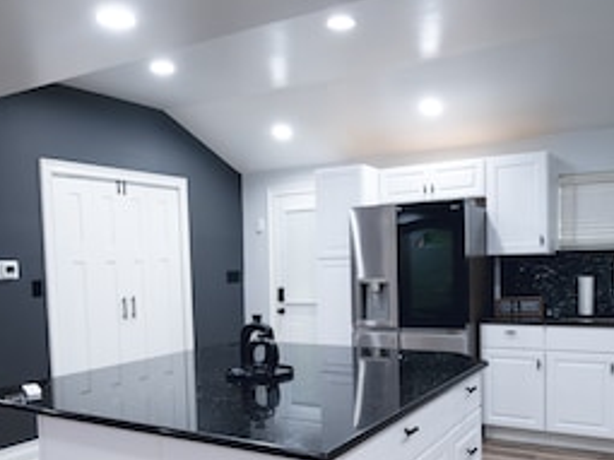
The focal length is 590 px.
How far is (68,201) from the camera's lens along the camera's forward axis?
14.7 ft

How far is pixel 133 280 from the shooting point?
16.1ft

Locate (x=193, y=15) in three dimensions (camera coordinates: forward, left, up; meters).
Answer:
(2.62, 0.48, 0.88)

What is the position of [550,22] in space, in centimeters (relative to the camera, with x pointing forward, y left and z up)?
(342, -134, 111)

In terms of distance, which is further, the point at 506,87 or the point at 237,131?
the point at 237,131

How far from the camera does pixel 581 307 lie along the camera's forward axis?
14.6 ft

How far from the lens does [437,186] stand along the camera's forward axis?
475cm

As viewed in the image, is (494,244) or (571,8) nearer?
(571,8)

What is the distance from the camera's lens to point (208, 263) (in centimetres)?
569

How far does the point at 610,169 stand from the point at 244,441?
13.1ft

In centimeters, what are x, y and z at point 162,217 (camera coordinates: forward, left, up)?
(523, 127, 8)

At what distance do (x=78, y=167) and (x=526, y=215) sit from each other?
340 cm

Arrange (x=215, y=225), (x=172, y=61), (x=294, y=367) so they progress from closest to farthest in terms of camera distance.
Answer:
(x=294, y=367) < (x=172, y=61) < (x=215, y=225)

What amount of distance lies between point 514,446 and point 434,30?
9.52ft

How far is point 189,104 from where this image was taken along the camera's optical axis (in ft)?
16.8

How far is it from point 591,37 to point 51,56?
3061 mm

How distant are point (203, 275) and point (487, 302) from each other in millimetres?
2614

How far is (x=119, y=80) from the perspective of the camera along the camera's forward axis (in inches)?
177

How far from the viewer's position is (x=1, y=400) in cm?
196

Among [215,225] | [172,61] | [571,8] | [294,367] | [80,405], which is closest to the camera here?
[80,405]

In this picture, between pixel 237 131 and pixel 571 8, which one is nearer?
pixel 571 8

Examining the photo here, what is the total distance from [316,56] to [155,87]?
1444 mm

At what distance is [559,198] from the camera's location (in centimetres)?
467
